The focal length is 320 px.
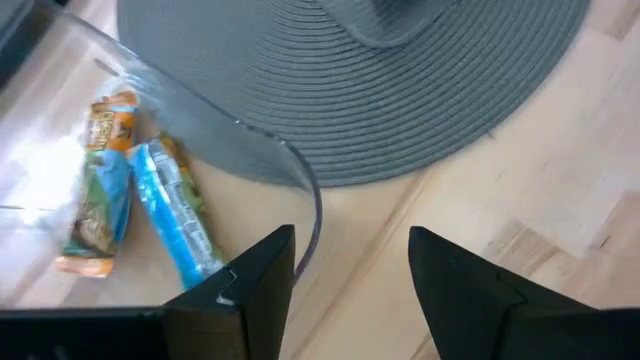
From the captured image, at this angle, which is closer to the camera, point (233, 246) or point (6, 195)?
point (233, 246)

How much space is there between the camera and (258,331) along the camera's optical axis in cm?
6.7

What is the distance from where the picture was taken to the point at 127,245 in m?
0.242

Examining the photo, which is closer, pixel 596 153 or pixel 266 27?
pixel 596 153

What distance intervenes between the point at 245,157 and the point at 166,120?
0.251 ft

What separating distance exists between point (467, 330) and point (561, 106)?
7.40 inches

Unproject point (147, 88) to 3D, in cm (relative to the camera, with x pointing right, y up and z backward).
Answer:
(-14.4, 7.7, -26.3)

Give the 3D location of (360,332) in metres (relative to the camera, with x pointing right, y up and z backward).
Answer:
(0.023, -0.092, -0.198)

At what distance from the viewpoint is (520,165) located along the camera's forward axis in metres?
0.196

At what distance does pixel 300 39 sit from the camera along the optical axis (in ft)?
0.792

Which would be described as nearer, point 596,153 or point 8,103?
point 596,153

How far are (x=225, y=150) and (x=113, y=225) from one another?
3.65 inches

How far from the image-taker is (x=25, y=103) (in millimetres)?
289

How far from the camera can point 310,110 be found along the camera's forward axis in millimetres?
230

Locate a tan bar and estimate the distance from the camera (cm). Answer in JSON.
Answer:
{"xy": [100, 185], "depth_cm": 22.3}

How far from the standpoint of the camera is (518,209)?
19.2 centimetres

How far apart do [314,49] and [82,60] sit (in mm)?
212

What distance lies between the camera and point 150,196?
0.212 meters
